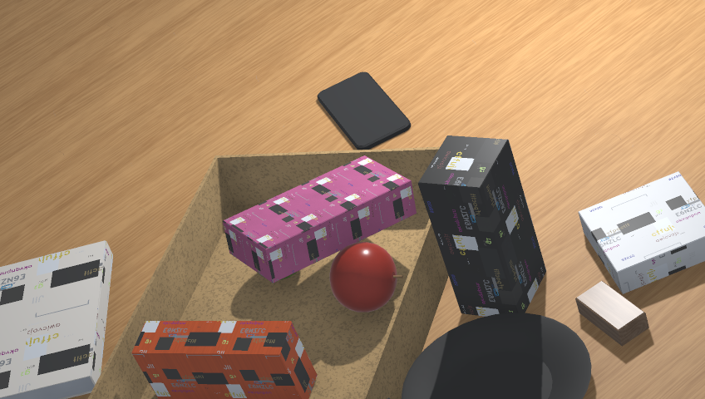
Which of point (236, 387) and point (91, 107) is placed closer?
point (236, 387)

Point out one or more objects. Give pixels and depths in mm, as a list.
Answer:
- phone (363,111): 2149 mm

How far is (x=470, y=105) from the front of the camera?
211.1 cm

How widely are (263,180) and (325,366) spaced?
303mm

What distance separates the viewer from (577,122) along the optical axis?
2027 mm

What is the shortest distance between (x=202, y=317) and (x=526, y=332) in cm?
38.1

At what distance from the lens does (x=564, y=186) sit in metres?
1.945

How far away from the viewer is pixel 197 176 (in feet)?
7.077

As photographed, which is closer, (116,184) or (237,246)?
(237,246)

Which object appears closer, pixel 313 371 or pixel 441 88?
pixel 313 371

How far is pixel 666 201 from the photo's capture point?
1.830m

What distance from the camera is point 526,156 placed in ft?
6.577

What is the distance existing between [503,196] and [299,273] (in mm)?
309

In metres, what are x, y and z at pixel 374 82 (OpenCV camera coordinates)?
(0.027, -0.144, 2.191)

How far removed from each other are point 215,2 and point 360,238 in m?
0.712

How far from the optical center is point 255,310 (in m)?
1.926

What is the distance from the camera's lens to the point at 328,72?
2.252 meters

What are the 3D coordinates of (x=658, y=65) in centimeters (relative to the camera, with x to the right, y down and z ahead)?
(35.8, -15.7, 206.7)
